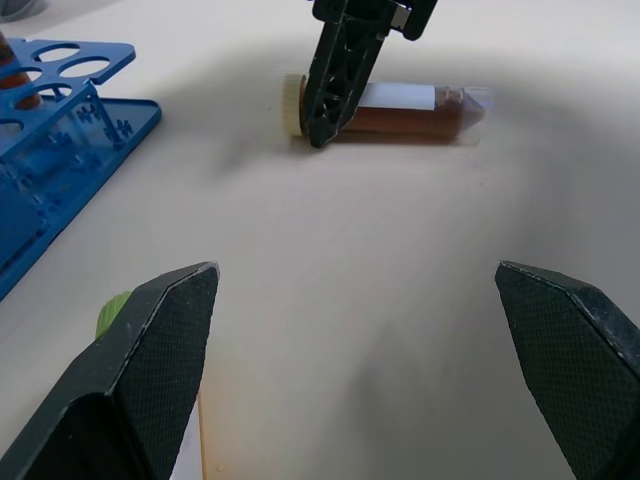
How much is the distance from the brown tube at pixel 400,111 to the spot at 144,344?
20.6 cm
Which is farther from the spot the photo was taken from, the spot at 352,86 or the spot at 28,16?
the spot at 28,16
